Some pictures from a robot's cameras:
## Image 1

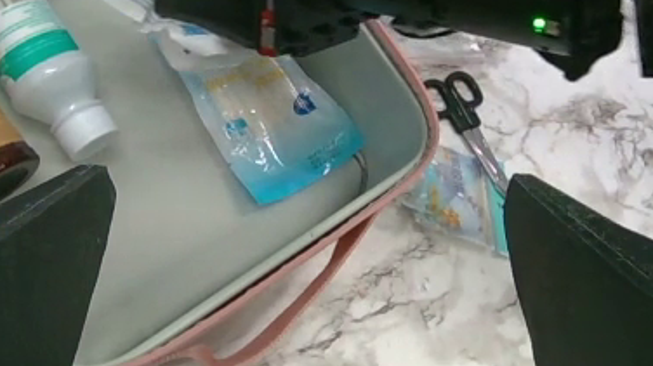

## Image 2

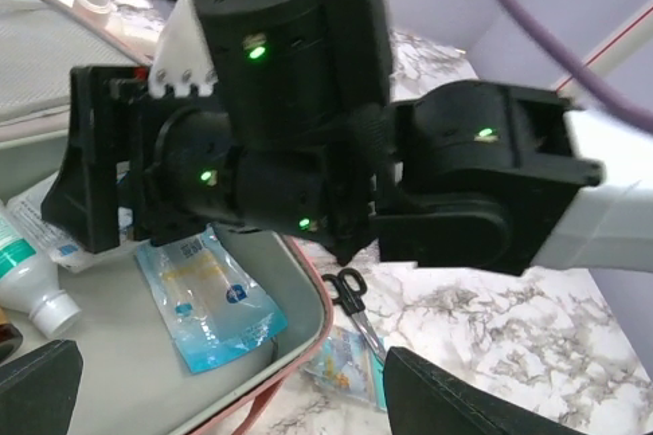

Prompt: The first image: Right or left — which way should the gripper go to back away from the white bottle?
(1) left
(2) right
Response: 2

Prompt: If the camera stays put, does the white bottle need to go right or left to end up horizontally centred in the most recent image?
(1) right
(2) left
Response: 1

